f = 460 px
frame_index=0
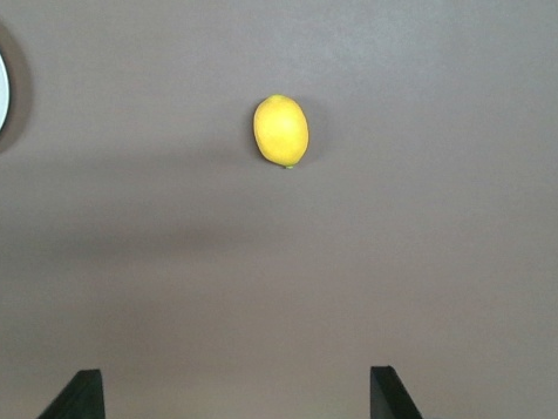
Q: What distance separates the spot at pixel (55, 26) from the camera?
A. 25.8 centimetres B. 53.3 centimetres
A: B
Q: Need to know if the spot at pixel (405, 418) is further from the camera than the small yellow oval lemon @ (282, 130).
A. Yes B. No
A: B
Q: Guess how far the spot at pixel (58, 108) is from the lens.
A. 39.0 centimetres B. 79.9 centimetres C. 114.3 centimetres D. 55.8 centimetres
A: D
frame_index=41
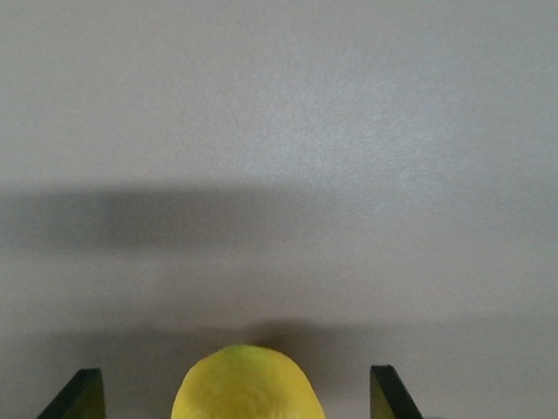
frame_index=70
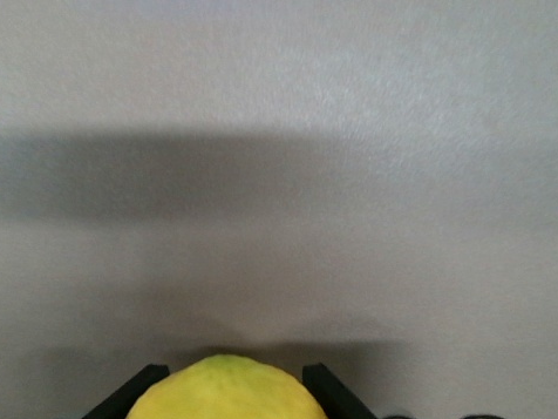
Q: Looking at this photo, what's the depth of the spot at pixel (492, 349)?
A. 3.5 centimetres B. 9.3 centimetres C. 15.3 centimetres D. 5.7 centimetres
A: C
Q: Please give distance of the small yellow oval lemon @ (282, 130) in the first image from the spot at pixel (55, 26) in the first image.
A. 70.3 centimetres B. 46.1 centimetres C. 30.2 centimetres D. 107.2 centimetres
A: C
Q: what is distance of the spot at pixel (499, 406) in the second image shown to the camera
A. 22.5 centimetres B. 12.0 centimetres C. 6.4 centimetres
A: A
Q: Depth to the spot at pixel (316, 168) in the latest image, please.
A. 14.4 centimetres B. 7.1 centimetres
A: A
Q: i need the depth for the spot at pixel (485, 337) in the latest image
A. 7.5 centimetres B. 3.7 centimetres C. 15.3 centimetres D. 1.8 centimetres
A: C
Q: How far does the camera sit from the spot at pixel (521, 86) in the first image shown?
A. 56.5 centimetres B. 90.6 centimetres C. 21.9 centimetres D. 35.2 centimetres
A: A
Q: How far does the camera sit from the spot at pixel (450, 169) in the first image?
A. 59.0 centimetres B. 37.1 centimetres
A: A
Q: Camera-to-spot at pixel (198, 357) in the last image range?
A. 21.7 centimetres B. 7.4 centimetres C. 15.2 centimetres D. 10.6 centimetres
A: C
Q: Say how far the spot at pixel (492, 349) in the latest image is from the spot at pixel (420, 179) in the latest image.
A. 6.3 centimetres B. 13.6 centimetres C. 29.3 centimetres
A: A
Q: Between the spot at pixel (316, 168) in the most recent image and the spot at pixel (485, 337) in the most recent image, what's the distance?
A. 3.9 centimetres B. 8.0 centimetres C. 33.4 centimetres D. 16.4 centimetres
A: B
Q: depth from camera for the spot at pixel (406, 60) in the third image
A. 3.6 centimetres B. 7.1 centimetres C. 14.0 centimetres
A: C
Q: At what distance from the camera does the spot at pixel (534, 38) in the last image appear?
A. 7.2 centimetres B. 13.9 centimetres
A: B
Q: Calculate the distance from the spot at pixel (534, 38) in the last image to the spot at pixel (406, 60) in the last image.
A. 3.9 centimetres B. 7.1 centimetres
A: A
